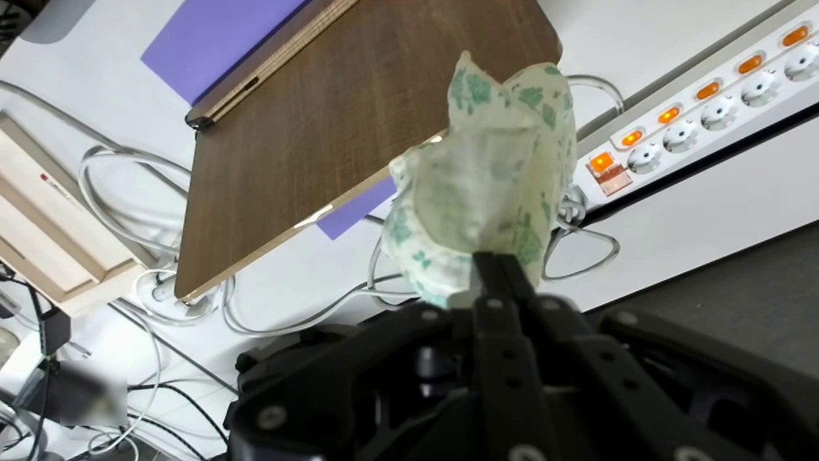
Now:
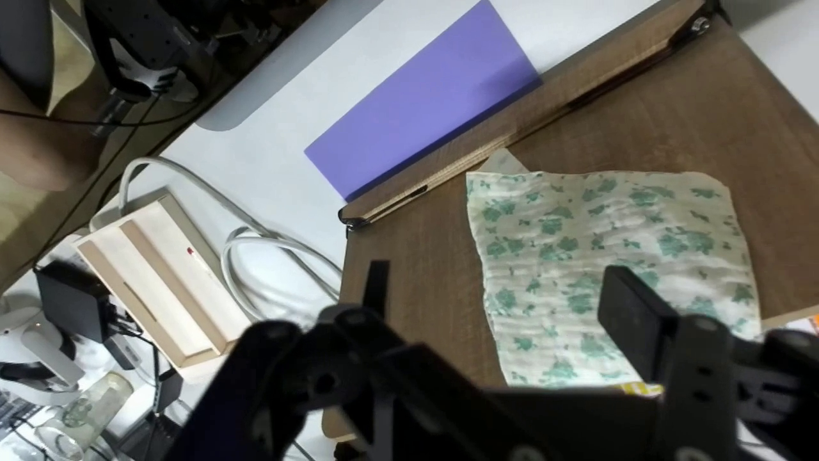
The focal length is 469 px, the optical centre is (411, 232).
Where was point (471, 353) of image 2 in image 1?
[285, 199]
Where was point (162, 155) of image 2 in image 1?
out of view
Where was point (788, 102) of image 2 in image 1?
out of view
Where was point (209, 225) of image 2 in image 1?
[59, 148]
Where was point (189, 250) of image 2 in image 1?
[43, 176]
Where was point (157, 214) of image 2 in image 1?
[1, 142]
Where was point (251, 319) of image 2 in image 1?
[126, 243]
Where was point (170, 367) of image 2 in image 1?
[51, 306]
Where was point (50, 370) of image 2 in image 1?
out of view
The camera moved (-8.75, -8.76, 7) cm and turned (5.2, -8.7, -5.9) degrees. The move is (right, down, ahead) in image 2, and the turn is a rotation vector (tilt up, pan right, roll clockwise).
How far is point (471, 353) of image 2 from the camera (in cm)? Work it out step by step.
Match in image 1: (285, 199)
Lens distortion: small
With the camera's turn undone = (285, 199) rotated by (-5.2, 8.7, 5.9) degrees = (361, 233)
Shift in y = 233 - 353 = -120 px
Pixels from centre = 233 - 232 = 1 px
Depth = (focal length × move down - pixels from centre × move ahead) / shift = (469 × (-8.76) - 1 × 7) / (-120) = (-4108.44 - 7) / (-120) = -4115.44 / (-120) = 34.3 cm
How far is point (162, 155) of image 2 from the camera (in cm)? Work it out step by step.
Match in image 1: out of view, so can't triangulate
Depth ≈ 60.6 cm
